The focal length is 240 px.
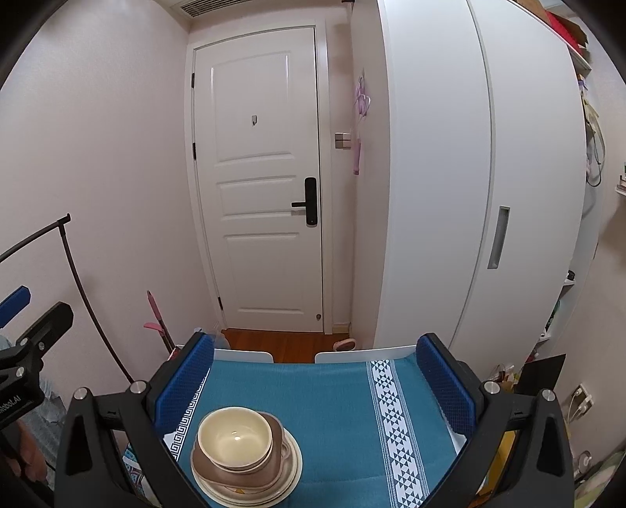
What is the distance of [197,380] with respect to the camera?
8.9cm

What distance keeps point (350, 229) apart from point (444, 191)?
3.102ft

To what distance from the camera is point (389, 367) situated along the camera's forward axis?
0.54m

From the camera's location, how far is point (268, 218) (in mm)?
1431

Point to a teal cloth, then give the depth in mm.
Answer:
[332,399], 475 mm

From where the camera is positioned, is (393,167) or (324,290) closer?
(393,167)

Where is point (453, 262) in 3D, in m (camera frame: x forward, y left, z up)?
(0.585, -0.390, 0.011)

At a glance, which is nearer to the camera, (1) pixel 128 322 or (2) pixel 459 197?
(2) pixel 459 197

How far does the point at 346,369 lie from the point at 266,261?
111.7 cm

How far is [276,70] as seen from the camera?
3.311 feet

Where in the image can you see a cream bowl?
(234, 435)

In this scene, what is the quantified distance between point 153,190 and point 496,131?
1409 mm

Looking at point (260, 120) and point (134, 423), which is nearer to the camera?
point (134, 423)

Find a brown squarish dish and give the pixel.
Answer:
(234, 475)

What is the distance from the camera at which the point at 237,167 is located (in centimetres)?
129.5

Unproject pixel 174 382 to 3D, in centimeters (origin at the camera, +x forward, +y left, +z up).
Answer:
(7.2, 5.2, -4.4)

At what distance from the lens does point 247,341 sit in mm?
1684

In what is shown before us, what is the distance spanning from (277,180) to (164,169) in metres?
0.66

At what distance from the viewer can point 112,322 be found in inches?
28.06

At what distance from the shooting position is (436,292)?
25.00 inches
